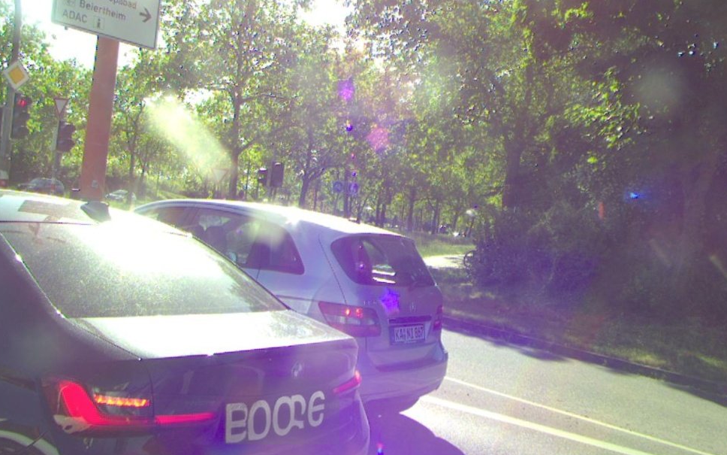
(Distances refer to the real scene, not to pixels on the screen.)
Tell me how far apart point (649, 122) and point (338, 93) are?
22888 mm

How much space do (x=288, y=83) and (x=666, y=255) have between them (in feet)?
75.7

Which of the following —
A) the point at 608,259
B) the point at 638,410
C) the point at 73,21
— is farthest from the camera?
the point at 608,259

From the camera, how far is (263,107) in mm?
39883

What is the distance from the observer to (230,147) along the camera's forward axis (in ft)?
116

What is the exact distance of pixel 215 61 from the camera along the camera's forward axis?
33.3 m

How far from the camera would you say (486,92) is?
33.5 metres

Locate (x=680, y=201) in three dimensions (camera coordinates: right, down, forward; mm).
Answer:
(6869, -534, 16161)

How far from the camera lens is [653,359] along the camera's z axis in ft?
36.9

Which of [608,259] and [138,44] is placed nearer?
[138,44]

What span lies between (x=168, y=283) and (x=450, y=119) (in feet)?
99.2

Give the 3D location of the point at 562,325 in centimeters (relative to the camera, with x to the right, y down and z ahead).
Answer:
(365, 173, 1369)

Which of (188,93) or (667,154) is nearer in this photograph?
(667,154)

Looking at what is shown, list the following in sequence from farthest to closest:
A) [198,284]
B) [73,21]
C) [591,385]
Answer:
1. [73,21]
2. [591,385]
3. [198,284]

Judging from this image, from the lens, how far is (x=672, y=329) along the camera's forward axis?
1319 cm

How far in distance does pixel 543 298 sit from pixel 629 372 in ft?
15.5

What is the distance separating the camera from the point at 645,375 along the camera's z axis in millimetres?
10899

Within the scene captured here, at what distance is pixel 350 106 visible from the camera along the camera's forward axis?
32.2 metres

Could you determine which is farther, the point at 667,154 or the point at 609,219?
the point at 609,219

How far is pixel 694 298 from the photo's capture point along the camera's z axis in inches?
563

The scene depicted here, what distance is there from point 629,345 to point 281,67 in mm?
23811

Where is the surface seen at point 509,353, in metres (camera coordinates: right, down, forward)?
(2.25, 1.86, 11.42)

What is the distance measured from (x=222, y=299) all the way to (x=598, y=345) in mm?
10126
